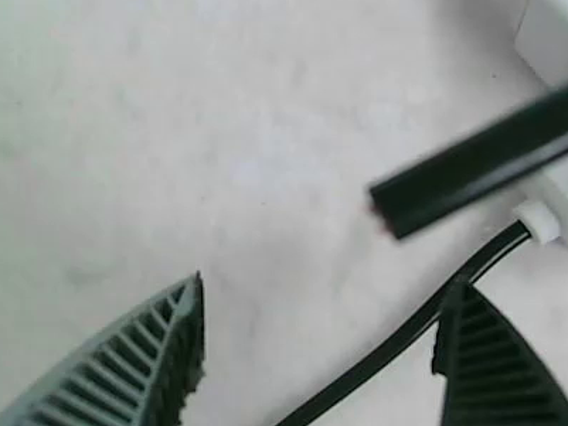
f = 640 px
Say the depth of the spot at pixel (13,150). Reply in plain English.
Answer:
Somewhere near 17.5 centimeters.
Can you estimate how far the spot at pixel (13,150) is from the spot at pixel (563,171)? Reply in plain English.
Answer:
Straight line: 14.0 centimeters.
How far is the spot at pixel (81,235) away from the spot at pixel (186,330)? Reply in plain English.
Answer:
Somewhere around 6.4 centimeters.
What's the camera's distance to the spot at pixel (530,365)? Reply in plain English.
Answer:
Somewhere near 10.7 centimeters.
